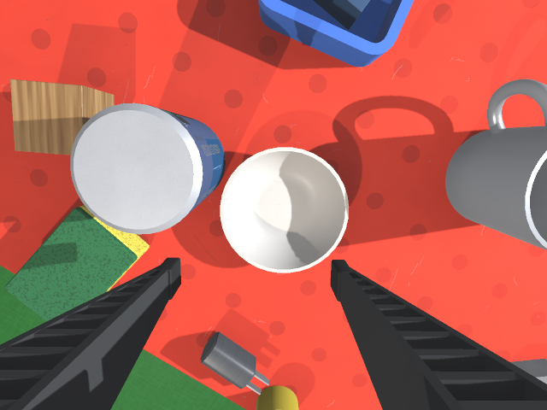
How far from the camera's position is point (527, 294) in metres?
0.319

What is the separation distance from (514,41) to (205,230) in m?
0.310

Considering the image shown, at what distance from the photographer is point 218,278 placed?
310 mm

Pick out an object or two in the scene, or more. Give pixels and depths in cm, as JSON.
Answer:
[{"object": "sponge", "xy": [75, 265], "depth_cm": 27.0}, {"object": "can", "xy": [144, 166], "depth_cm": 18.1}, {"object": "bowl", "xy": [284, 209], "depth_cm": 29.5}, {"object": "plug", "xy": [232, 362], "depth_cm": 29.6}, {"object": "cube", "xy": [52, 114], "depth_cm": 23.2}, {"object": "mug", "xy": [504, 171], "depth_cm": 22.4}]

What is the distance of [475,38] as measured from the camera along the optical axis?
0.273 metres

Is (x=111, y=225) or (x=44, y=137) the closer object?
(x=111, y=225)

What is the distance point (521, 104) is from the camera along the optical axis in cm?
28.4

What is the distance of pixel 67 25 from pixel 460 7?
0.321 metres

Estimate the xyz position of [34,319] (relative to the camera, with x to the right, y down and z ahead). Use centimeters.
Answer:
(-90.2, 43.4, 123.7)

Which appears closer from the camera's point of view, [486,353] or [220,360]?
[486,353]

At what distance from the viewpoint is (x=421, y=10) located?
26.9cm

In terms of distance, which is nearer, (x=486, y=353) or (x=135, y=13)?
(x=486, y=353)

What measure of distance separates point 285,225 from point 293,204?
0.020 meters

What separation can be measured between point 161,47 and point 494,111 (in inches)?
10.74

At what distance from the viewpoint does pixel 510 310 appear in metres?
0.322

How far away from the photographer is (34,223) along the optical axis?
0.298 meters

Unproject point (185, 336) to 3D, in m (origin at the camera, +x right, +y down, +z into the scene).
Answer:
(-0.087, 0.129, 0.322)

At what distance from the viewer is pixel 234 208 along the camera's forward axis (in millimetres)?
281
